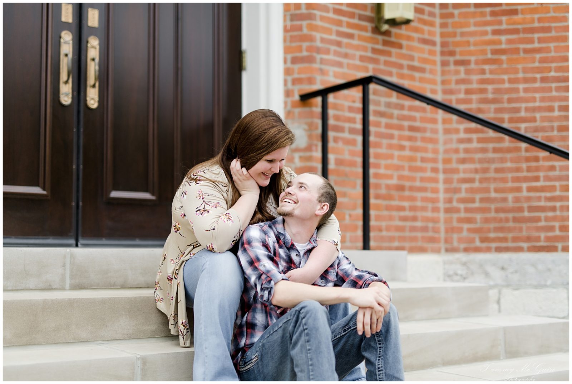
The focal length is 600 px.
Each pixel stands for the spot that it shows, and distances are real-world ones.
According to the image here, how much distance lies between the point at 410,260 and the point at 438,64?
1.47 metres

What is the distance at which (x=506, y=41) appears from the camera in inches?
173

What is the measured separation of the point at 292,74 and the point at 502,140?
1.66m

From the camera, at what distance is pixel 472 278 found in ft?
14.2

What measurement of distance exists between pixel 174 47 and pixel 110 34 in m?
0.39

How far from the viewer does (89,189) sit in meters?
3.26

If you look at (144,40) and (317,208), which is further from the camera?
(144,40)

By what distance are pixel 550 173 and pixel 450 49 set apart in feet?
3.76

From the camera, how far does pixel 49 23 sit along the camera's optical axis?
3164 mm

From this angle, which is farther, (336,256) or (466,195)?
(466,195)

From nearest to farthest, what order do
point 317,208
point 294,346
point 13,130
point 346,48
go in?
point 294,346 → point 317,208 → point 13,130 → point 346,48

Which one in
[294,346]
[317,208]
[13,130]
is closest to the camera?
[294,346]

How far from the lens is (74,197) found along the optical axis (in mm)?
3207

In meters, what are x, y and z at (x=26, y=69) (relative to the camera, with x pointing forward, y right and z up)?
(3.10, -1.35, 0.63)

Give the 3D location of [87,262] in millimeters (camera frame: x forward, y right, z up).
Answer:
(2664, -888, -315)

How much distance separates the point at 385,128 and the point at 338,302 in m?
2.44

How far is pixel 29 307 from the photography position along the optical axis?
6.98ft

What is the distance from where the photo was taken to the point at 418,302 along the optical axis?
299cm

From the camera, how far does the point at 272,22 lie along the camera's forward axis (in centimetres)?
381

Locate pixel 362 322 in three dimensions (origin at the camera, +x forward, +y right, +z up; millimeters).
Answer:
(1880, 240, -409)

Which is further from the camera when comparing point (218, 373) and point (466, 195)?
point (466, 195)

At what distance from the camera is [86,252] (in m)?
2.68

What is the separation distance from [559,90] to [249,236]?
3.22m
